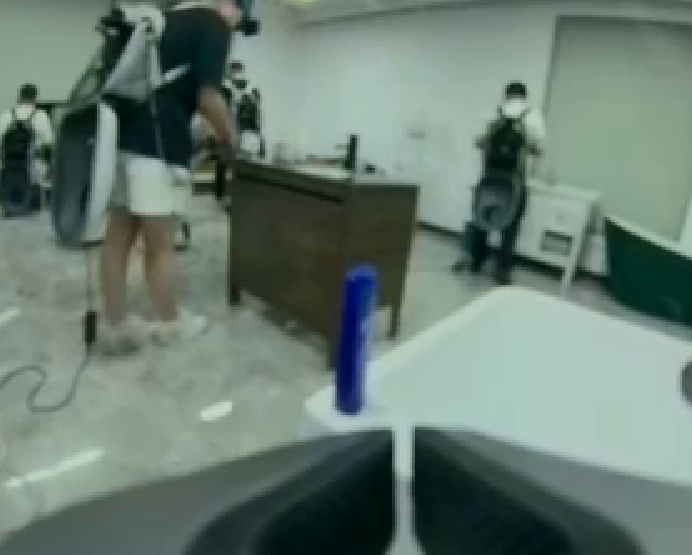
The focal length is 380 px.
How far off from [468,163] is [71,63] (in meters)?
4.872

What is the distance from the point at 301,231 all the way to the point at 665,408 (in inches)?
50.40

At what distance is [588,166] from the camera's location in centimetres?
307.1

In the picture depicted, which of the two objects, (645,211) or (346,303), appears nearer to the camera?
(346,303)

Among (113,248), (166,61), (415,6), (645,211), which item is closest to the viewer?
(166,61)

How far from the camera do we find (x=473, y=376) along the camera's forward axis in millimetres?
668

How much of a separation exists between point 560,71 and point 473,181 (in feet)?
4.867

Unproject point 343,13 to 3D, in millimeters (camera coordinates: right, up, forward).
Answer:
(-117, 3575, 4435)

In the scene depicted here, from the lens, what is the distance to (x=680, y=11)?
2.104m

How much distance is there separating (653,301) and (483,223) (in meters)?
1.489

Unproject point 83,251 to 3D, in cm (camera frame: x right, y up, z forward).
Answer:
(-180.7, 15.0, 237.3)

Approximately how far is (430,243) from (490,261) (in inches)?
29.72

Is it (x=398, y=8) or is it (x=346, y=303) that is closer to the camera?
(x=346, y=303)

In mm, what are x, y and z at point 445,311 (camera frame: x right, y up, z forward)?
(605, -212, 2241)

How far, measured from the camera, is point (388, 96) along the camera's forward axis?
438.8cm

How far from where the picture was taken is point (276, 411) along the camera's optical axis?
1276 mm

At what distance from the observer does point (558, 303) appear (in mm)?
845

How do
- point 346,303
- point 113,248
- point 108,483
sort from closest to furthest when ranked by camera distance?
point 346,303 → point 108,483 → point 113,248

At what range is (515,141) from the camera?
2.519 m

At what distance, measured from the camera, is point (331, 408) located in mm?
473

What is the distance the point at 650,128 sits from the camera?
2.594m

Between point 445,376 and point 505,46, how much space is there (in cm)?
405.2

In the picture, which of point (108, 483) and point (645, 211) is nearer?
point (108, 483)
